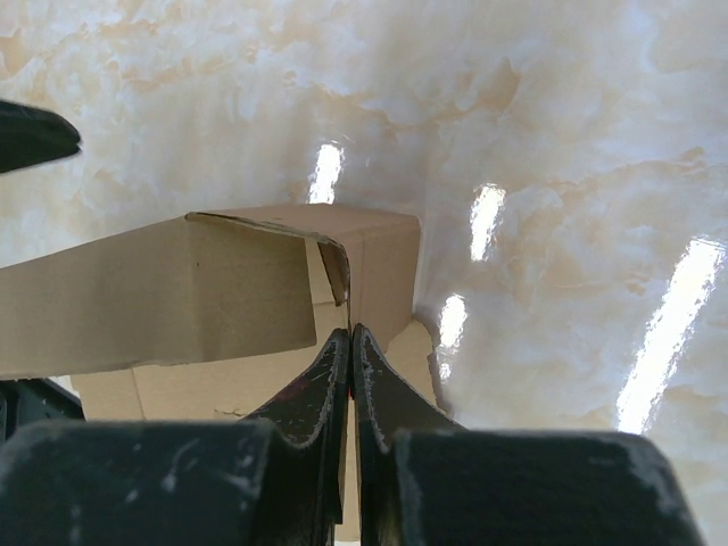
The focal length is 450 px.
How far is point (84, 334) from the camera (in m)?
0.157
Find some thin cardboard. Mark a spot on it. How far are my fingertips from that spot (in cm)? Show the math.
Where the fingertips would meet: pixel (352, 337), depth ≈ 14.9 cm
Thin cardboard: pixel (198, 287), depth ≈ 14.3 cm
Forward = object depth - fingertip depth = 14.3 - 14.9 = -0.6 cm
Right of the fingertips ≈ -5.0 cm
Down from the fingertips ≈ -1.7 cm
Distance = √(forward² + right² + down²) = √((-0.6)² + (-5.0)² + (-1.7)²) = 5.3 cm
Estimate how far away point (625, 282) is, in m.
0.181
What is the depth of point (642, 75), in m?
0.169
